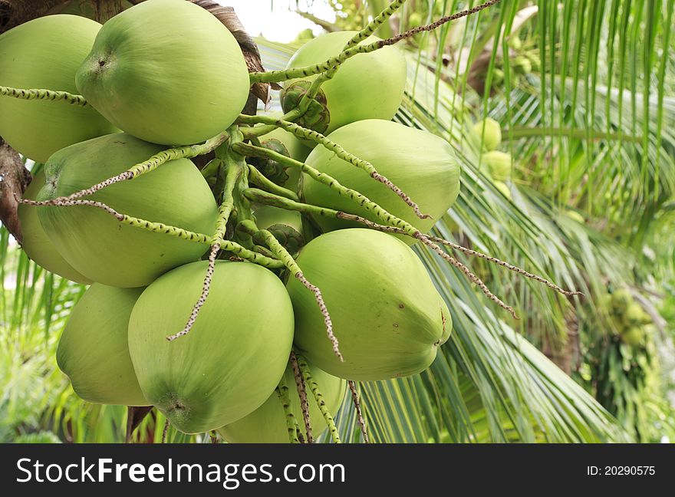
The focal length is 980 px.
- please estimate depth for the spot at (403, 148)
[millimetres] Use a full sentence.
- The spot at (403, 148) has a depth from the camera of 1305 millimetres.
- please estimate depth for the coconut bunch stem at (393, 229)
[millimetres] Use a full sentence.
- The coconut bunch stem at (393, 229) has a depth from the camera of 1257 millimetres.
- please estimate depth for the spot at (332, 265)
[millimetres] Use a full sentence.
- The spot at (332, 265) has a depth from the camera of 1244 millimetres.
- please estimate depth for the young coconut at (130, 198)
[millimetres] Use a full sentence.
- The young coconut at (130, 198) has a depth from the camera of 1233 millimetres.
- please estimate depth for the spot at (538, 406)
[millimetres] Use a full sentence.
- The spot at (538, 406) has a depth from the camera of 1831 millimetres.
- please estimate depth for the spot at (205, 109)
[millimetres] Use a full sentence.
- The spot at (205, 109) has a depth from the camera of 1241 millimetres.
